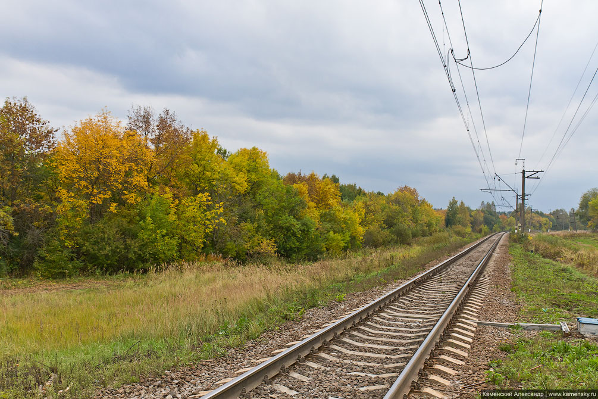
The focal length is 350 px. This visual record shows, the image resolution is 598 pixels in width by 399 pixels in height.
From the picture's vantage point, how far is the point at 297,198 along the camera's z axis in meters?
38.7

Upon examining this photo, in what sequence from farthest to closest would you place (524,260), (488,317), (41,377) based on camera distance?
1. (524,260)
2. (488,317)
3. (41,377)

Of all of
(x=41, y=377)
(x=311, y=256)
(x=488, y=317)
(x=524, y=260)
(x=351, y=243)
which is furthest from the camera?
(x=351, y=243)

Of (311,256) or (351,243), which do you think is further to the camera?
(351,243)

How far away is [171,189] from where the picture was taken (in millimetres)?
30297

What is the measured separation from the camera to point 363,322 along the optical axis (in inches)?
315

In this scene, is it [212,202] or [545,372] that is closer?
[545,372]

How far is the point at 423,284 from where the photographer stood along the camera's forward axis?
13.8 meters

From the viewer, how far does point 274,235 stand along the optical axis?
1411 inches

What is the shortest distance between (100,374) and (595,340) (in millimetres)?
8472

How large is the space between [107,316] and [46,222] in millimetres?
17892

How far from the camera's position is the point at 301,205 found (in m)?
38.7

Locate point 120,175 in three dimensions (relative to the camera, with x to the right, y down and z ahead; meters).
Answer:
(-12.15, -1.60, 24.00)

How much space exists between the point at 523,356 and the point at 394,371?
7.80ft

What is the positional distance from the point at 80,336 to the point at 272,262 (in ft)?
72.5

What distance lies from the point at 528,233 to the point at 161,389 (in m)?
66.5

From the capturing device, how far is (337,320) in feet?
26.5

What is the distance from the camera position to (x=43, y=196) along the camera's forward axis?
2417cm

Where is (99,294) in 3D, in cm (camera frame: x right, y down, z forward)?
(-814, 386, 1435)

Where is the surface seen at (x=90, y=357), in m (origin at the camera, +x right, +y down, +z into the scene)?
(-3.47, 2.62, 5.86)

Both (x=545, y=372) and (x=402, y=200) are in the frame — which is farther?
(x=402, y=200)

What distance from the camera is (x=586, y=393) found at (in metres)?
3.97

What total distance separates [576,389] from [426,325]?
382 centimetres
